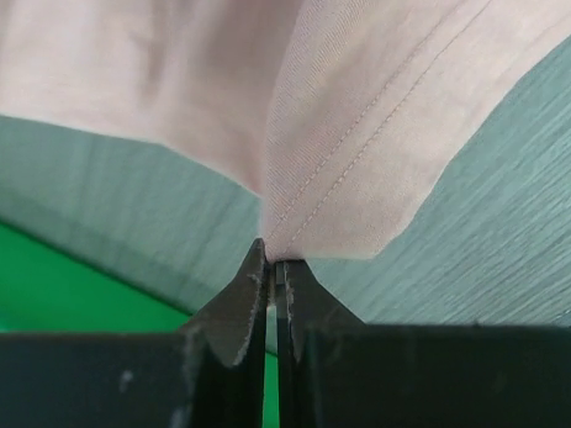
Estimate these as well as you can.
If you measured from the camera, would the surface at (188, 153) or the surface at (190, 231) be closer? the surface at (188, 153)
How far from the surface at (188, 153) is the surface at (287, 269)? approximately 11 cm
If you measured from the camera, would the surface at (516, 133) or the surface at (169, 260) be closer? the surface at (516, 133)
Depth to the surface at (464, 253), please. approximately 21 cm
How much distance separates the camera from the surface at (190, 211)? approximately 24 cm
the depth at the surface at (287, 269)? approximately 12 cm
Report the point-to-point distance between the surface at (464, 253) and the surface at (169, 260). approximately 15 cm
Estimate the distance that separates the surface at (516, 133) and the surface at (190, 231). approximately 15 cm
